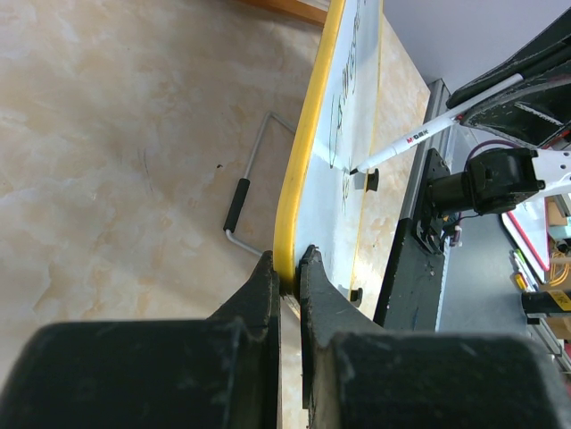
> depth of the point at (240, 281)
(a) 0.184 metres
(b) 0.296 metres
(b) 0.296 metres
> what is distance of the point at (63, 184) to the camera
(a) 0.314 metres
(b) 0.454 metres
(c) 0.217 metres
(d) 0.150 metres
(c) 0.217 metres
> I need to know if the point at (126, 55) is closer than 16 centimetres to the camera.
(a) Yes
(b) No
(b) No
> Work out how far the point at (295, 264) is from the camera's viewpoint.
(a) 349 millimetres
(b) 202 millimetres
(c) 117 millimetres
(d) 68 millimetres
(c) 117 millimetres
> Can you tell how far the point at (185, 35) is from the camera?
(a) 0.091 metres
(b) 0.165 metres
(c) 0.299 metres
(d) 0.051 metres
(c) 0.299 metres
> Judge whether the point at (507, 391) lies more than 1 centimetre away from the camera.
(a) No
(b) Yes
(b) Yes
